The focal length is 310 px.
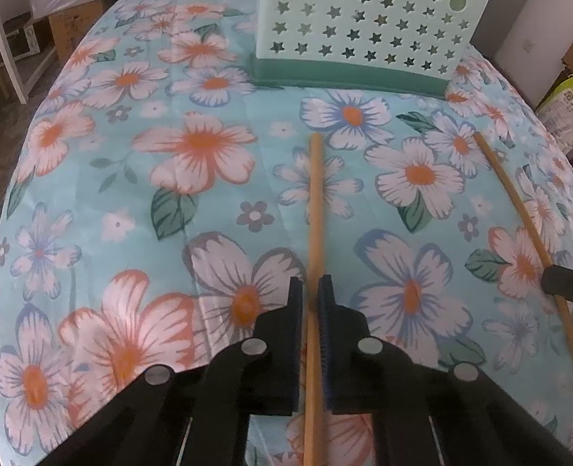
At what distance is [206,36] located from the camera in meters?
0.233

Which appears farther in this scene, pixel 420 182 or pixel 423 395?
pixel 420 182

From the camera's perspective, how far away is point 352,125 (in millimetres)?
194

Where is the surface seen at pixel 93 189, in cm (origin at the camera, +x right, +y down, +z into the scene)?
(-10.0, -2.1, 13.5)

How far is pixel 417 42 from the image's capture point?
191 mm

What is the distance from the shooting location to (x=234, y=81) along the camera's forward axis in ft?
0.670

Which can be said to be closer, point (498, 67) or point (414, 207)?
point (414, 207)

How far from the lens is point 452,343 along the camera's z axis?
12.6 centimetres

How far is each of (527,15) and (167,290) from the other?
238.4 centimetres

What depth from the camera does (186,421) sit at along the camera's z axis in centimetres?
6.7

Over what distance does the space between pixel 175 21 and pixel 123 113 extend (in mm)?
155

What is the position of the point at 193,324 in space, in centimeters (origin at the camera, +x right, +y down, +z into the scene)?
(-3.7, 3.6, 11.4)

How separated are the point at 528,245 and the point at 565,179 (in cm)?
17.1

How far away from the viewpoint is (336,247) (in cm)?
14.7

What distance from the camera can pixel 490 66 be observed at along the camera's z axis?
33.1 cm

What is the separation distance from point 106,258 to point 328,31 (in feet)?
0.654

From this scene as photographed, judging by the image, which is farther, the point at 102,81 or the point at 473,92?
the point at 473,92

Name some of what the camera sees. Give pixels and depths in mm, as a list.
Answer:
- mint star-punched basket (374, 17): 173 mm
- floral tablecloth (204, 157): 161 mm
